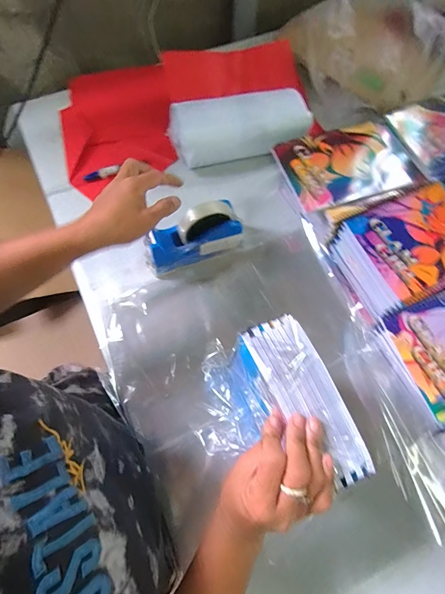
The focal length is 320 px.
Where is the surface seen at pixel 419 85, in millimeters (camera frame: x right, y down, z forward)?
(378, -406, 607)

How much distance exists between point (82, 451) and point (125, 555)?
0.266 ft

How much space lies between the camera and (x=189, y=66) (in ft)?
2.058

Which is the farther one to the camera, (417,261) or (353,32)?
(353,32)

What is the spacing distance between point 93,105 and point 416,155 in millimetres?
633

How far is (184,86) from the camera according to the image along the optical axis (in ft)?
2.128

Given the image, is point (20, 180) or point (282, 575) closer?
point (282, 575)

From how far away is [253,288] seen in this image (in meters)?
0.542

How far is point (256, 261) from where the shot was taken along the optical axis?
0.552 meters

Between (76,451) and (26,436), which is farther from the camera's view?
(76,451)

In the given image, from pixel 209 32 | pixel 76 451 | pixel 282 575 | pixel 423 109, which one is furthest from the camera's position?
pixel 209 32

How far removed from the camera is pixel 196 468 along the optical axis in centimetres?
44.0

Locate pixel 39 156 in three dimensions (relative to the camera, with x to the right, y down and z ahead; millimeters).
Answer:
(-355, -272, 614)

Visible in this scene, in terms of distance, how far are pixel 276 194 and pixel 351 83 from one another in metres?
0.287

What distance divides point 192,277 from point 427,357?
364 millimetres

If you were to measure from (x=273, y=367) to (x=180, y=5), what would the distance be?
0.853m

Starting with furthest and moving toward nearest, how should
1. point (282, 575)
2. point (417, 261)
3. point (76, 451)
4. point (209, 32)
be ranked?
point (209, 32), point (417, 261), point (282, 575), point (76, 451)

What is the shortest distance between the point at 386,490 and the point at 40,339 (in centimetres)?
63.1

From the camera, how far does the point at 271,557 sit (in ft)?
1.323

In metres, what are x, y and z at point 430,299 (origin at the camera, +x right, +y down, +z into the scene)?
(0.299, 0.003, 0.455)

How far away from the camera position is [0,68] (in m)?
0.708

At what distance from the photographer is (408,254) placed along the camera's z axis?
48.0cm

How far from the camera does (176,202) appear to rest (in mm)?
390
